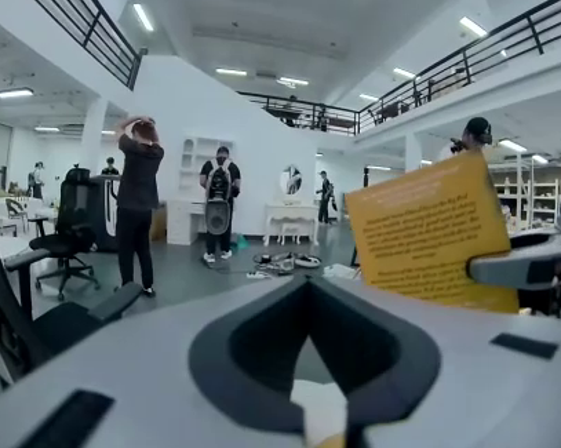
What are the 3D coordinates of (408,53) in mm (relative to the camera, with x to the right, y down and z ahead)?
(3826, -5055, 4161)

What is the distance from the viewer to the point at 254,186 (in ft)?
13.210

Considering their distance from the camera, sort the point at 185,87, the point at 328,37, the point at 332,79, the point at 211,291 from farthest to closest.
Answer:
the point at 332,79, the point at 328,37, the point at 185,87, the point at 211,291

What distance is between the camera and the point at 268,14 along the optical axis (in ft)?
13.028

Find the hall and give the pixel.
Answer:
(135, 201)

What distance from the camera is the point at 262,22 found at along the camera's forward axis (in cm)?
431.6

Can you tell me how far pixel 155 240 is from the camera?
348.4 cm

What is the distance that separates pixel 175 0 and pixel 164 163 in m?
4.487

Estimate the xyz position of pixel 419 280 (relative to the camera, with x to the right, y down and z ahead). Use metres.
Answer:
(0.137, 0.064, 0.186)

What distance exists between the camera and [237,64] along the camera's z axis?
643.4 cm

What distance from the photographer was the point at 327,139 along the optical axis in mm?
5502

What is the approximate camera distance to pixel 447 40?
3.170 m

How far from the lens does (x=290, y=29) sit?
4525 mm

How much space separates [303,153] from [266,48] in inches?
183.80

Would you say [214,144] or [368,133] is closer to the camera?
[214,144]

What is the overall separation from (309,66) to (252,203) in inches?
238.22

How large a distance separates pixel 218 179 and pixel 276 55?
6.026 meters

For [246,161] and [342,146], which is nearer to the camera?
[246,161]
